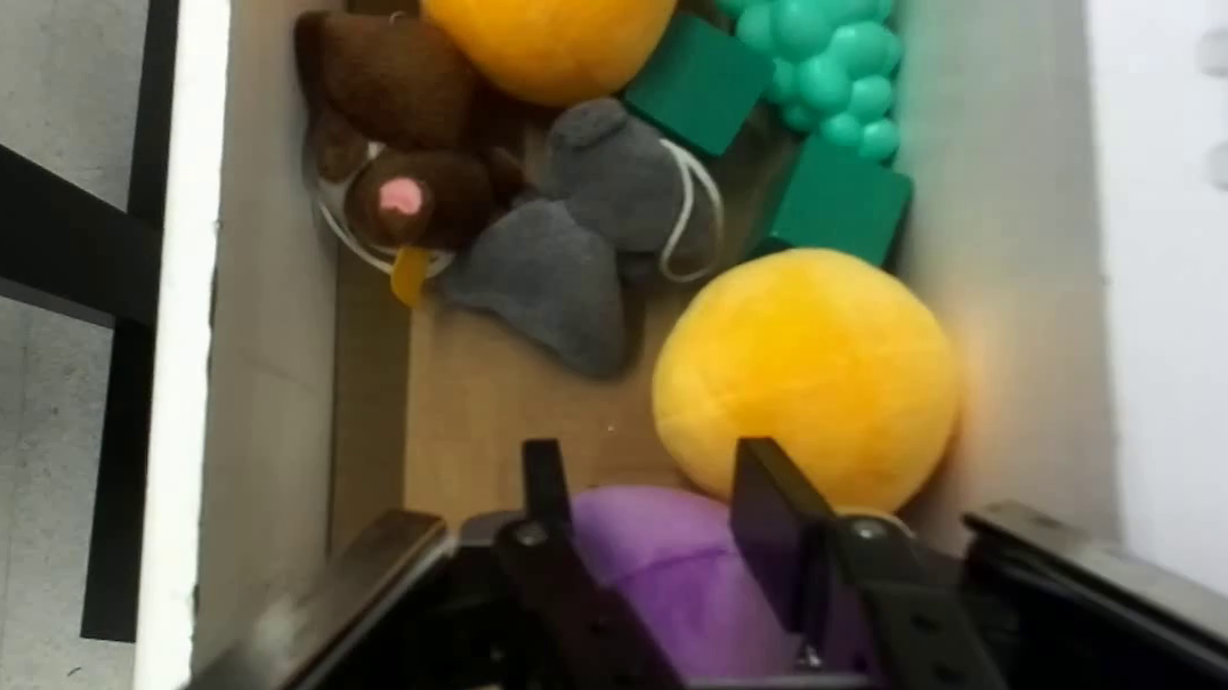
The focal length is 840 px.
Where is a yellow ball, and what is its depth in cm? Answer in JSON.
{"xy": [805, 375], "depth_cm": 17.5}
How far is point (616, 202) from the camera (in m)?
0.204
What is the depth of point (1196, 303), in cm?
13.4
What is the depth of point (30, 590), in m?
0.722
